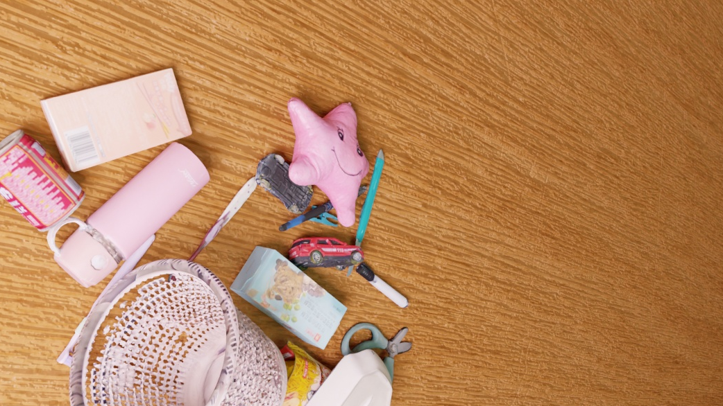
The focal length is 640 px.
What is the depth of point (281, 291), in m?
0.899
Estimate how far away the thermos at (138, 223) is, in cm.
75.3
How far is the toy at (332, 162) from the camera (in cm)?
91.2
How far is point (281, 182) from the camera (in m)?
0.885
